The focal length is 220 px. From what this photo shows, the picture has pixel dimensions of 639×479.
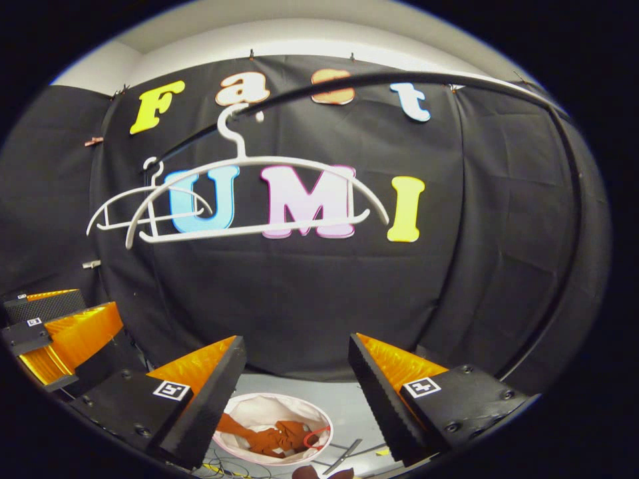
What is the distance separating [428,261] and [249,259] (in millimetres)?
777

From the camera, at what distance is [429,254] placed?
87.9 cm

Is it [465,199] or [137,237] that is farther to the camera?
[465,199]

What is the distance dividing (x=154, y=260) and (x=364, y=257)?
91.0cm

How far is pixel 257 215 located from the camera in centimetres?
75.4

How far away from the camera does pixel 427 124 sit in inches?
32.83

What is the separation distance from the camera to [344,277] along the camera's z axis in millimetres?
831

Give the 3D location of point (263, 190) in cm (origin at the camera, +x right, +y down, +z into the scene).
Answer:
(-20.3, -20.6, 74.5)

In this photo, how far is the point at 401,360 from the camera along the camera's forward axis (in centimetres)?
10.0

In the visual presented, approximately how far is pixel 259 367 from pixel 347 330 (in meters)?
0.53

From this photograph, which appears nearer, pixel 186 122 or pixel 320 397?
pixel 186 122

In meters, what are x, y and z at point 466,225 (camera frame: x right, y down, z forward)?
(0.726, -0.079, 0.857)

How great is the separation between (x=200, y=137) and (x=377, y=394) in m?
0.40

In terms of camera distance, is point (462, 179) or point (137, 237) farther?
point (462, 179)

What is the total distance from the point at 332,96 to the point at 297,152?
0.38 meters

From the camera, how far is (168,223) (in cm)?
71.8

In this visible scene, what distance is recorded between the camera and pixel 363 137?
2.593ft

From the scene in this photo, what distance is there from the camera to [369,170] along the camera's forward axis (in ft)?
2.61

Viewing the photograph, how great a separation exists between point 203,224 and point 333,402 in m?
1.23

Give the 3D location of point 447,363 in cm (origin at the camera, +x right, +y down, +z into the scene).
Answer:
(71.6, 73.1, 79.3)

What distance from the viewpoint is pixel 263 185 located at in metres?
0.74
